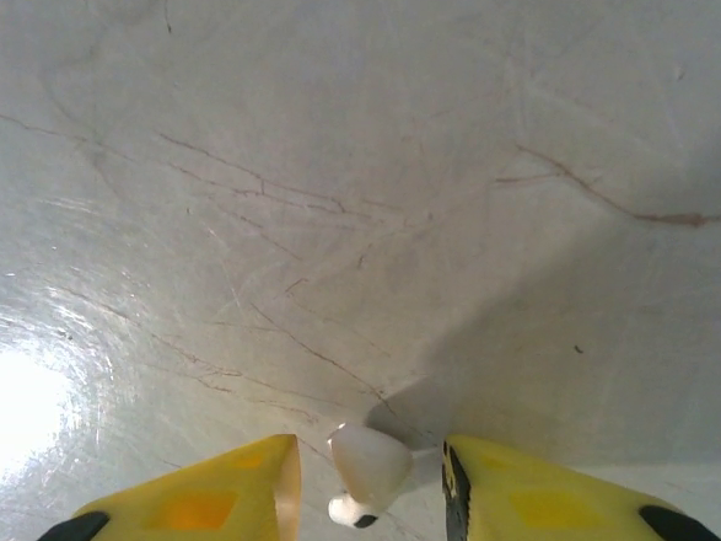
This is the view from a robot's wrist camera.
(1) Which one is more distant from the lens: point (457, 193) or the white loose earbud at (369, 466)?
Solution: The white loose earbud at (369, 466)
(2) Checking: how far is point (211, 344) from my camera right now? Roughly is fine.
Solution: 10 cm
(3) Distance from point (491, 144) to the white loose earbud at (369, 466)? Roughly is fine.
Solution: 6 cm
